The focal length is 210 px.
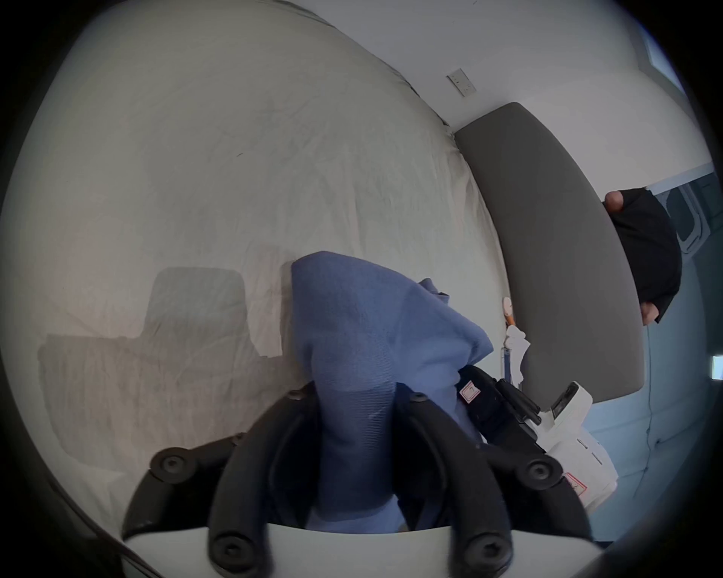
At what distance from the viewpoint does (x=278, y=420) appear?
0.222 ft

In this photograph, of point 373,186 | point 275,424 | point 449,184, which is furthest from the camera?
point 449,184

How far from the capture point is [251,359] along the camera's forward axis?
10.0cm

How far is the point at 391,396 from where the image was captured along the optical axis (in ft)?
0.300

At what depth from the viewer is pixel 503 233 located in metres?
0.726

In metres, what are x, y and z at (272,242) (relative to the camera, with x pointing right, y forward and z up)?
(-0.055, 0.124, 0.030)

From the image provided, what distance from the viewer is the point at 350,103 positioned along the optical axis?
0.244 m

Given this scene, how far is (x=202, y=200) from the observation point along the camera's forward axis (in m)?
0.096

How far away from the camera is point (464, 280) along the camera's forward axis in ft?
1.114

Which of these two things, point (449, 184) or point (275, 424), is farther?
point (449, 184)

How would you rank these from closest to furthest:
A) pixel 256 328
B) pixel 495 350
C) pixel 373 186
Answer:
pixel 256 328 < pixel 373 186 < pixel 495 350

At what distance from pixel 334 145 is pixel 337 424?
23.7 centimetres

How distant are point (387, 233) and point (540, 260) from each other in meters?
0.719

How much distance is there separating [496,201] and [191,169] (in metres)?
1.011

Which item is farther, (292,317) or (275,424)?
(292,317)

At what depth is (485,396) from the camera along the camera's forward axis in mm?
183

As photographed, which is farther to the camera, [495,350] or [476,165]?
[476,165]

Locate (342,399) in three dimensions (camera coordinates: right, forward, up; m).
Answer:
(-0.009, 0.085, -0.047)

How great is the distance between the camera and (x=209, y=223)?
98mm

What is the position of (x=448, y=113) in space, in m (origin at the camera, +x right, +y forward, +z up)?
(0.514, 0.924, 1.055)

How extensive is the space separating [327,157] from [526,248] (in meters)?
0.793

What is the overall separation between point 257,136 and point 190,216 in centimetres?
9.1

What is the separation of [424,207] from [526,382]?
0.677 metres
